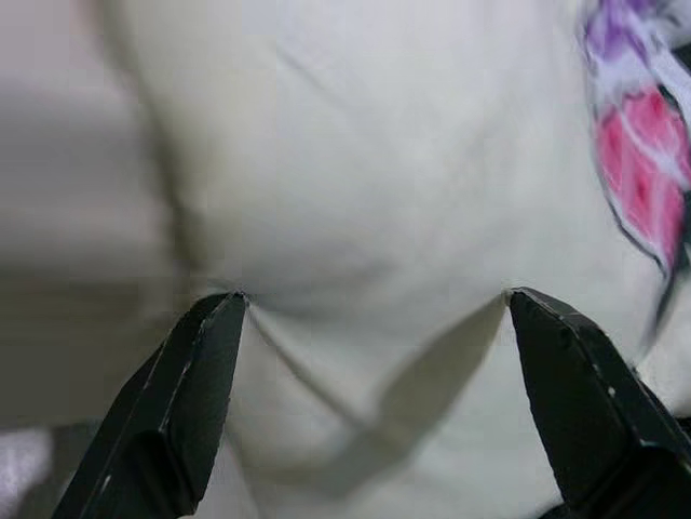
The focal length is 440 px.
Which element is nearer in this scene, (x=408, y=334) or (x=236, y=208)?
(x=236, y=208)

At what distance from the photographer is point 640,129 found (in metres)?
0.174

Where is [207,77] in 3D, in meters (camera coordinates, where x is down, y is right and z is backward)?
(-0.031, -0.025, -0.075)

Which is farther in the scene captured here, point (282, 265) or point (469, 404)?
point (469, 404)

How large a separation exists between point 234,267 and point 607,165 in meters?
0.134

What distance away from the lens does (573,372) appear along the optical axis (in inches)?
3.19

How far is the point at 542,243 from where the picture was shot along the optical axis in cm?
12.2

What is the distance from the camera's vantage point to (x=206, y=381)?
82mm

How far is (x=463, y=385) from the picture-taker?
0.126m

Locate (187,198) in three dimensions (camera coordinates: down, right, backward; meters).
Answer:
(-0.011, -0.030, -0.080)

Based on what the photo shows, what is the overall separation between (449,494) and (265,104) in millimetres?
132

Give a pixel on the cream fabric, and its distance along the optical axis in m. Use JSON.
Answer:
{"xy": [368, 194], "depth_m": 0.089}

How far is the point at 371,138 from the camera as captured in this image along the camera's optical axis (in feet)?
0.285

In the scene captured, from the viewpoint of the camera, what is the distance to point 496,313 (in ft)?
0.390

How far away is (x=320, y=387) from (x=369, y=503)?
0.171 ft

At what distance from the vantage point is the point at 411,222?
0.096m

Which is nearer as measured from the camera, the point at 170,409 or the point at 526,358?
the point at 170,409

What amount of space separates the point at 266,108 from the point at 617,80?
155 millimetres
